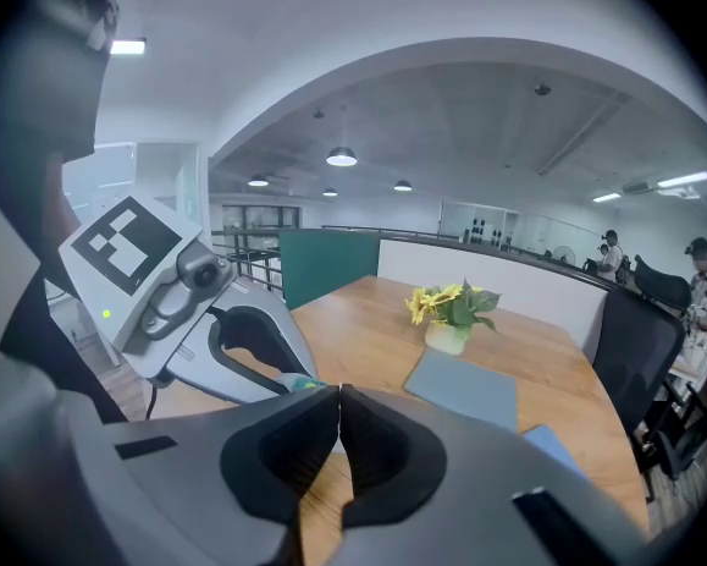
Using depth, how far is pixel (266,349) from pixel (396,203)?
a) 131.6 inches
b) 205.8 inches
b

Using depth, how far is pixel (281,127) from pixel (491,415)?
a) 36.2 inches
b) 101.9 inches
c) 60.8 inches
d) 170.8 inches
d

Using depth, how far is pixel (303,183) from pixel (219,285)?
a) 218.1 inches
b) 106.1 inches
a

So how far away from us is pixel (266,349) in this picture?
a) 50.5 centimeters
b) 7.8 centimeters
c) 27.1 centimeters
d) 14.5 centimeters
d

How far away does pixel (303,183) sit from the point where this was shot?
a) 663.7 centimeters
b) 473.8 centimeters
b

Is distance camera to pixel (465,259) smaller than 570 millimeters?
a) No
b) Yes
a

